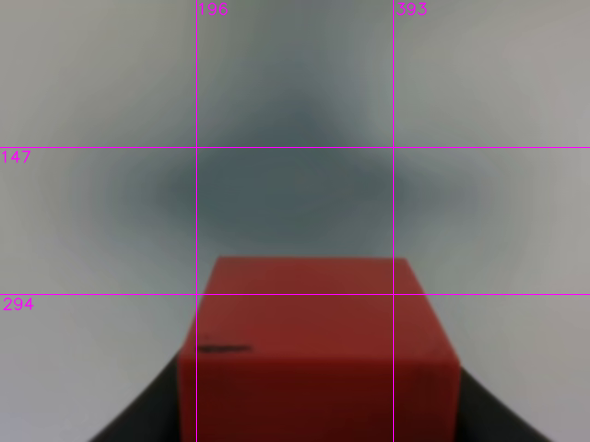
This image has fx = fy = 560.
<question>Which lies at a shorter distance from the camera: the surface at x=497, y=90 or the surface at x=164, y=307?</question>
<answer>surface at x=497, y=90</answer>
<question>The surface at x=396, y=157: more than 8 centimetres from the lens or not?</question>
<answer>Yes</answer>
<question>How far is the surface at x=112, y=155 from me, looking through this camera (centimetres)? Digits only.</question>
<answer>19.5</answer>
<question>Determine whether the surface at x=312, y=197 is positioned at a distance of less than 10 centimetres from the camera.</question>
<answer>No</answer>
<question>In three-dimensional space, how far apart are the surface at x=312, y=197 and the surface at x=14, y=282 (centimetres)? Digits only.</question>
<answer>11.7</answer>
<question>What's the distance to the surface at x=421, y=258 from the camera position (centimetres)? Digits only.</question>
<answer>20.1</answer>
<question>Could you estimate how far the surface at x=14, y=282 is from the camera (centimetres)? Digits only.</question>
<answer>21.1</answer>
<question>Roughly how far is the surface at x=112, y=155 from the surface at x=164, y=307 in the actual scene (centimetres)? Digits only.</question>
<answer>5.9</answer>
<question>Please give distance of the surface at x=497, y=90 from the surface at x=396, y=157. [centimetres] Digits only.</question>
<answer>3.8</answer>
